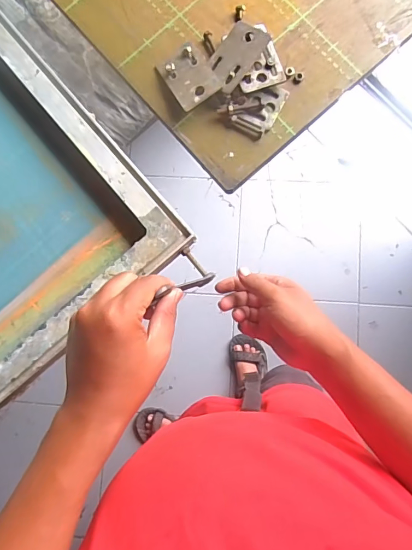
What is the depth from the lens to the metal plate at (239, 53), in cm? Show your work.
Edge pixels: (267, 32), (222, 91)
Physical size parallel to the image plane ≈ 8.3 cm
Size in pixels = √((267 - 222)² + (91 - 32)²) = 74 px
Focal length ≈ 410 px
Depth = focal length · physical size / size in pixels = 410 · 8.3 / 74 = 46.0 cm
